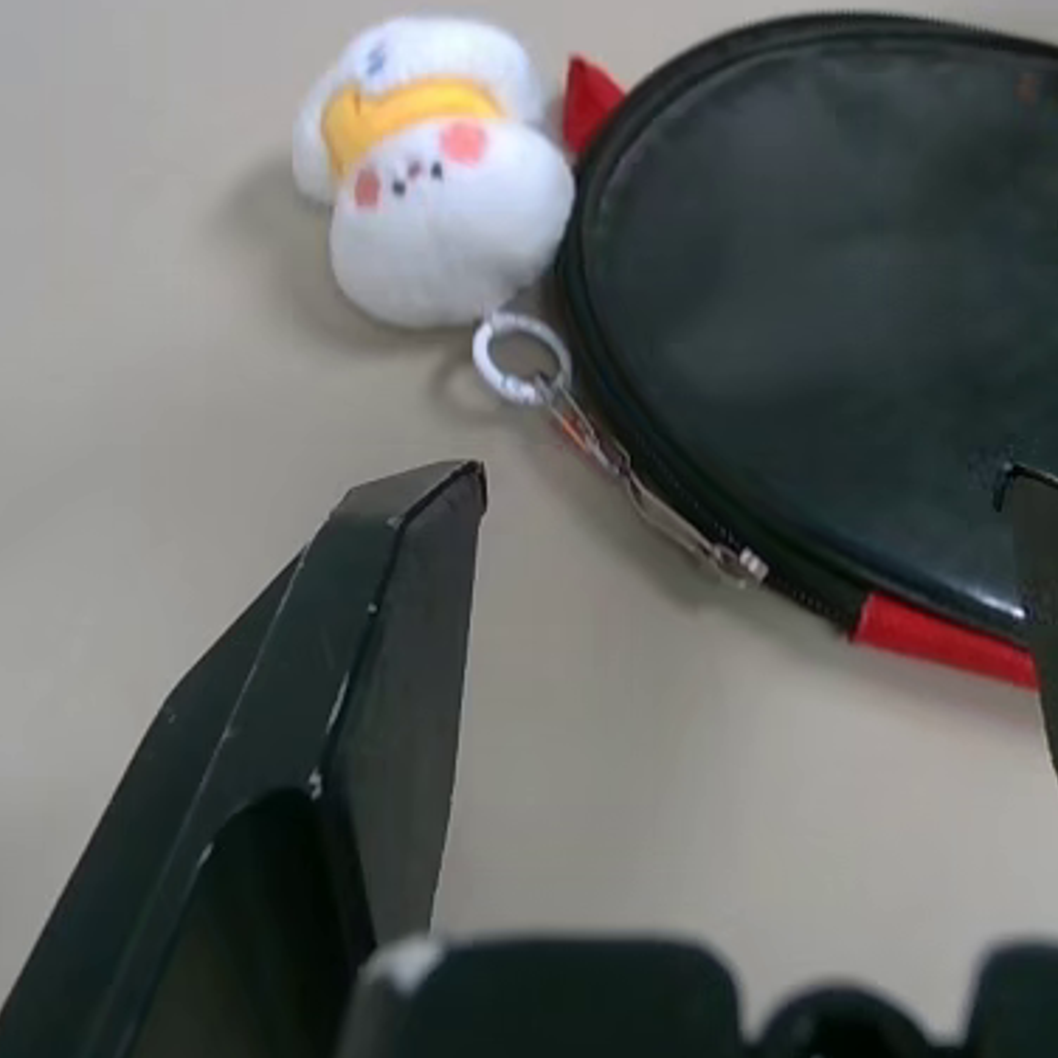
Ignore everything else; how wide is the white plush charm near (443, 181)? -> Roughly 41 millimetres.
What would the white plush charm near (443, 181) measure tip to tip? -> Roughly 59 millimetres.
